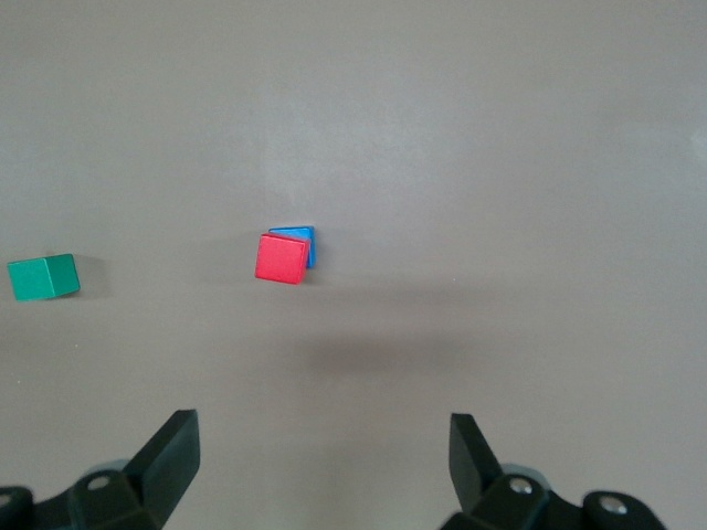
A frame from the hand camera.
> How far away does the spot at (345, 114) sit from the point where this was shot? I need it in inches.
I'd estimate 21.1 inches.
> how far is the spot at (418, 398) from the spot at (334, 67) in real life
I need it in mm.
I get 445 millimetres.
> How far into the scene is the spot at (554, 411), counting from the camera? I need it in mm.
It's roughly 588 millimetres from the lens.
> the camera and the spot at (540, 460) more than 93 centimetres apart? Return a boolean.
false
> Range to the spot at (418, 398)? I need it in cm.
Roughly 58.6 centimetres.
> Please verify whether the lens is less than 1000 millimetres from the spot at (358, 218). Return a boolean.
true
